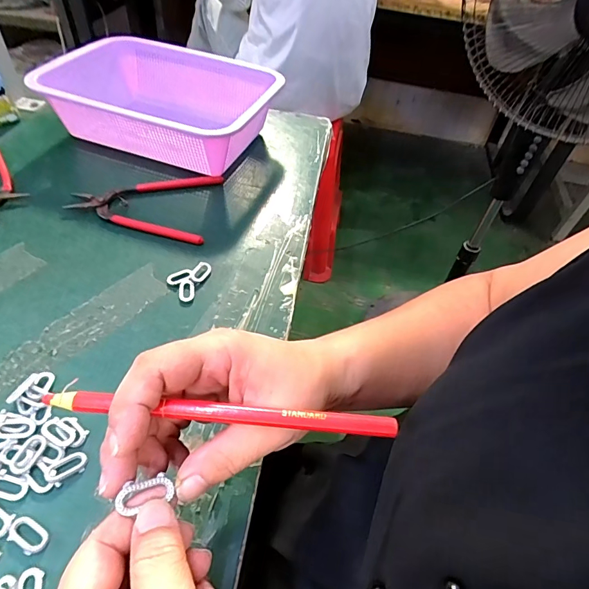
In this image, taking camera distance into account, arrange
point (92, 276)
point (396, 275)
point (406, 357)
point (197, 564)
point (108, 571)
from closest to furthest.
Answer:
1. point (108, 571)
2. point (197, 564)
3. point (406, 357)
4. point (92, 276)
5. point (396, 275)

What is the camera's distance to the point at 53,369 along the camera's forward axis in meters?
0.314

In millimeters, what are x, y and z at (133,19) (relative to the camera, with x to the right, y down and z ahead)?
(-625, -1068, 1601)

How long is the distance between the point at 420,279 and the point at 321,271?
364 millimetres

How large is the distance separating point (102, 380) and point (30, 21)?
1.738m

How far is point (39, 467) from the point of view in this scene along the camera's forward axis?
266 millimetres

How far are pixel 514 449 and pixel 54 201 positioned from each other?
476 mm

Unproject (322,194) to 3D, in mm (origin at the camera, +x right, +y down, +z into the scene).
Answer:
(91, -323, 1320)

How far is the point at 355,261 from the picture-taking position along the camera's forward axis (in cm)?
147.7

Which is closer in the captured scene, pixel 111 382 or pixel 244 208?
pixel 111 382

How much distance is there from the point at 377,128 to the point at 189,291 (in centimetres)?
203.0

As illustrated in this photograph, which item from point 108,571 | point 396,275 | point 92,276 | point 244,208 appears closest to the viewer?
point 108,571

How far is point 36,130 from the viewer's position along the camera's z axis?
1.739 feet

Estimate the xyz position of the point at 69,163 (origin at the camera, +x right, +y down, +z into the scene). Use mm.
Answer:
(-270, -158, 492)

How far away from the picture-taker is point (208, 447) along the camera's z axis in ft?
0.634

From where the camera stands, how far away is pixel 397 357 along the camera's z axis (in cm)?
27.0

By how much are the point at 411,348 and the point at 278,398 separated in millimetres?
117

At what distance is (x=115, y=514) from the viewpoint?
0.177m

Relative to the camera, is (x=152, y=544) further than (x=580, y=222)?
No

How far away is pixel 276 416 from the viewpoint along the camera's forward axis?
189mm

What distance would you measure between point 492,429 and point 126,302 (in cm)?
30.4

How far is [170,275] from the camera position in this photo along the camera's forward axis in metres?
0.381

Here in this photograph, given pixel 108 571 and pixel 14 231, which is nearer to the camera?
pixel 108 571
